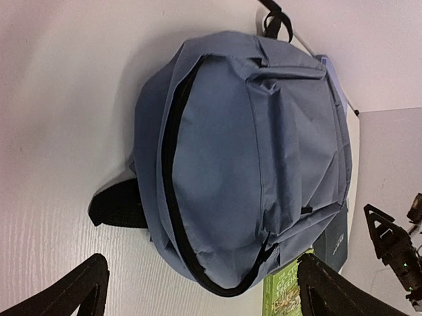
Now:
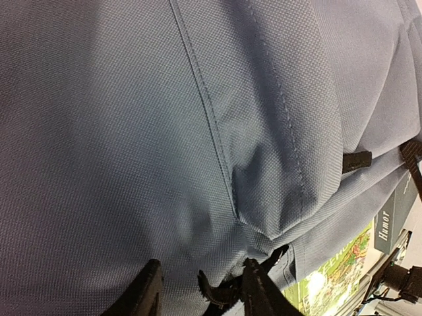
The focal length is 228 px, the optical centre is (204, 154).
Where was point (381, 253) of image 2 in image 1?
hidden
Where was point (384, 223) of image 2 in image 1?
hidden
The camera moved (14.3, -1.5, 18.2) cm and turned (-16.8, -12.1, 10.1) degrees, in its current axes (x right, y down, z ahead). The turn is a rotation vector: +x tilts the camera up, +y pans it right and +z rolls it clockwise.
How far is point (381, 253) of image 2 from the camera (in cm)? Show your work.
Match in image 1: hidden, so can't triangulate
Estimated depth ~ 38.8 cm
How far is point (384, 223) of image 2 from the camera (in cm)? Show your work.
Match in image 1: hidden, so can't triangulate
Estimated depth ~ 28.4 cm
